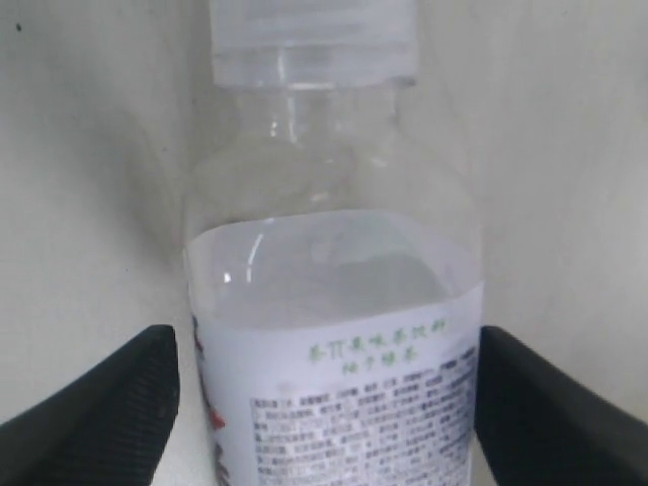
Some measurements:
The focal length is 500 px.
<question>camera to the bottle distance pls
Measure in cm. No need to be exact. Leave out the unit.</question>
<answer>9</answer>
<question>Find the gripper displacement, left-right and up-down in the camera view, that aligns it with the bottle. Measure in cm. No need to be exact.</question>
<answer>0 right, 3 up</answer>
